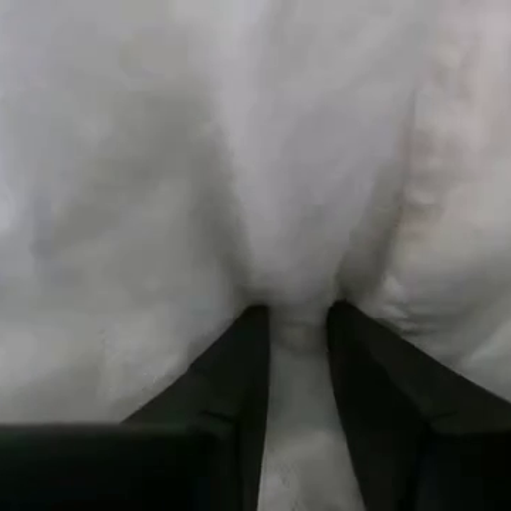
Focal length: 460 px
Operator: Quick one: fingertip distance to the cloth near (102,169) (centimetres)?
Robot: Roughly 5.9 centimetres.
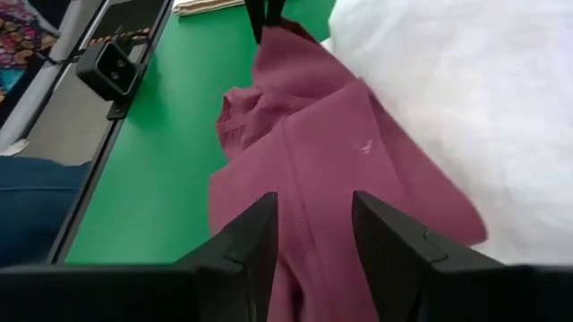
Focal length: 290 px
Operator: Quick one: fingertip distance to the maroon garment near (315,143) (centimetres)?
Robot: Roughly 5.0 centimetres.
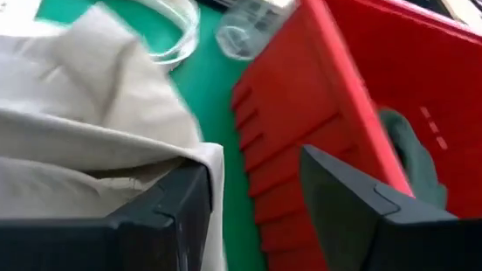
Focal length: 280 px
Operator: Quick one: fingertip distance to the grey-green cloth near (430,191) (centimetres)?
Robot: Roughly 41.3 centimetres.
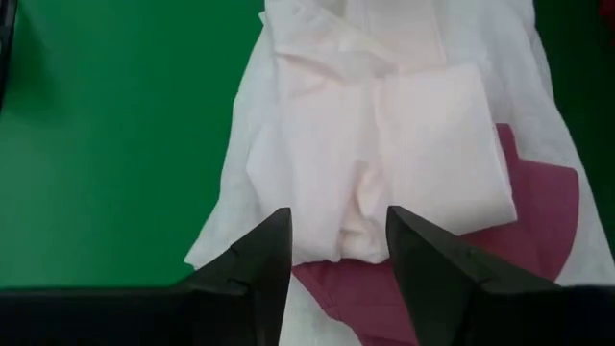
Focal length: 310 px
Operator: Quick one: fingertip distance to the maroon cloth near (517,236) (centimetres)?
Robot: Roughly 10.8 centimetres.
